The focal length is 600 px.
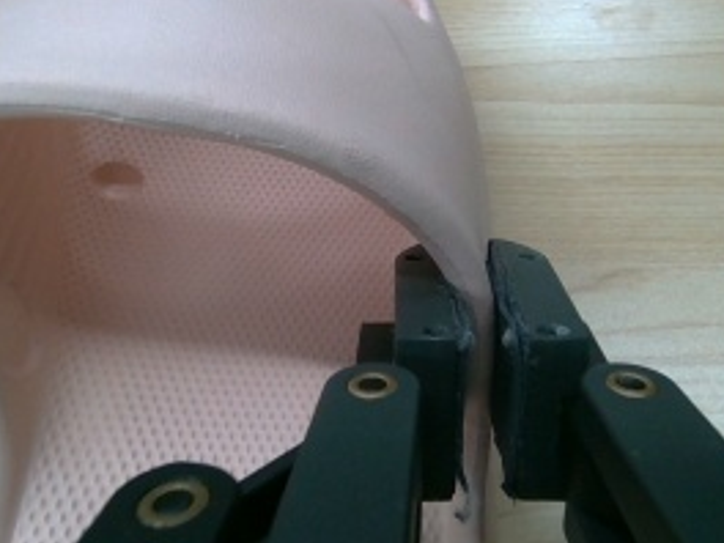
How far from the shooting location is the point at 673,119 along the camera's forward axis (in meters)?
0.162

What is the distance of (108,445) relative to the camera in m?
0.135

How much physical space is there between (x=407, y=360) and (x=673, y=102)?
0.447 feet

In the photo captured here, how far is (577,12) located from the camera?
7.27 inches

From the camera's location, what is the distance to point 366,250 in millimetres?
155

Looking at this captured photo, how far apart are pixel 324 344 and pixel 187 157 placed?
0.067 m

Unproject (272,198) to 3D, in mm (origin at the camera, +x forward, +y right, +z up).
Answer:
(164, -24, 20)

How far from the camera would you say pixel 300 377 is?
13.7 centimetres

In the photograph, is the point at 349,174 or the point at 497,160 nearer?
the point at 349,174

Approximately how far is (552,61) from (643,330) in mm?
89

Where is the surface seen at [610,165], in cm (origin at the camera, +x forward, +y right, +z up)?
(16.1, 7.0, 3.0)

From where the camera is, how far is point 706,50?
169 millimetres

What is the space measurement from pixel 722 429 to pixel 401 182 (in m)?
0.100

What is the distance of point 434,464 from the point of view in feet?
0.257

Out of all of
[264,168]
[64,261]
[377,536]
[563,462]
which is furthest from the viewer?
[264,168]

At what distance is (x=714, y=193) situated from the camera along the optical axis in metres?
0.151

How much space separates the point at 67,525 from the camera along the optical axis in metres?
0.126

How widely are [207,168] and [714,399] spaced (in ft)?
0.462

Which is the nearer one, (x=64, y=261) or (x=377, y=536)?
(x=377, y=536)

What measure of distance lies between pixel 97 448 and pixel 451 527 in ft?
0.257

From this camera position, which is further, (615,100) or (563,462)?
(615,100)

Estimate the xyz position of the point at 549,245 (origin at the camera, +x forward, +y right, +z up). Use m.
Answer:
(0.155, 0.050, 0.007)

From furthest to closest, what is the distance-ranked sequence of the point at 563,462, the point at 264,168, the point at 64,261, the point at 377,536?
the point at 264,168 → the point at 64,261 → the point at 563,462 → the point at 377,536
